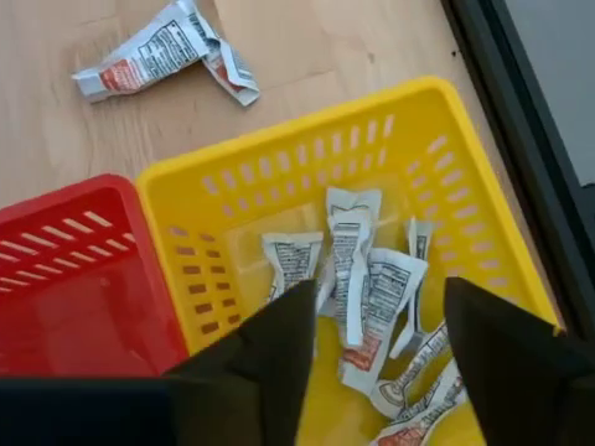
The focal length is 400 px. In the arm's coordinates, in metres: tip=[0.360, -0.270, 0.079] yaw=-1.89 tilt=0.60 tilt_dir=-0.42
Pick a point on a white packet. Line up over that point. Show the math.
White packet: pixel (397, 270)
Where the gripper would land: (356, 303)
Error right in the image: about 0.017 m
Error up in the image: about 0.014 m
Image right, in the arm's axes = (cos(yaw), sin(yaw)) = (cos(-1.89), sin(-1.89)) = (-0.314, -0.949)
Image up, in the arm's axes = (-sin(yaw), cos(yaw)) = (0.949, -0.314)
Move = error right * image right + error up * image up = 0.017 * (-0.314, -0.949) + 0.014 * (0.949, -0.314) = (0.008, -0.021) m
Goal = tip + move = (0.360, -0.270) + (0.008, -0.021) = (0.368, -0.291) m
Distance to move = sqrt(0.008^2 + (-0.021)^2) = 0.022 m
Lined up to begin with (within 0.02 m)? 0.022 >= 0.02, so no
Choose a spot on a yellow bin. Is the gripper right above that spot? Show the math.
Yellow bin: pixel (392, 143)
Where the gripper would land: (356, 303)
Error right in the image: about 0.013 m
Error up in the image: about 0.062 m
Image right, in the arm's axes = (cos(yaw), sin(yaw)) = (cos(-1.89), sin(-1.89)) = (-0.314, -0.949)
Image up, in the arm's axes = (-sin(yaw), cos(yaw)) = (0.949, -0.314)
Move = error right * image right + error up * image up = 0.013 * (-0.314, -0.949) + 0.062 * (0.949, -0.314) = (0.055, -0.032) m
Goal = tip + move = (0.360, -0.270) + (0.055, -0.032) = (0.415, -0.302) m
Distance to move = sqrt(0.055^2 + (-0.032)^2) = 0.064 m
Lined up (within 0.02 m)? 0.064 >= 0.02, so no
